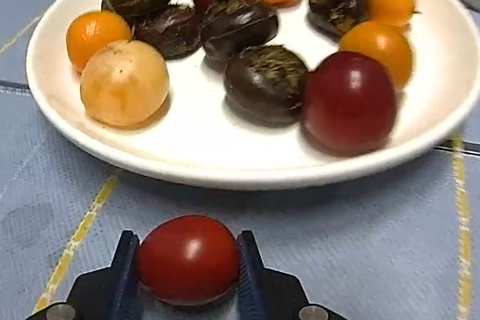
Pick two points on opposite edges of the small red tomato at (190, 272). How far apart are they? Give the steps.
Physical size ~ 2.7 cm
Edge pixels: (176, 217), (198, 304)
Size in pixels = sqrt((198 - 176)**2 + (304 - 217)**2) = 90 px
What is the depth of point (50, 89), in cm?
17.5
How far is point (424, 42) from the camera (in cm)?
19.2
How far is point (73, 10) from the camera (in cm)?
23.6
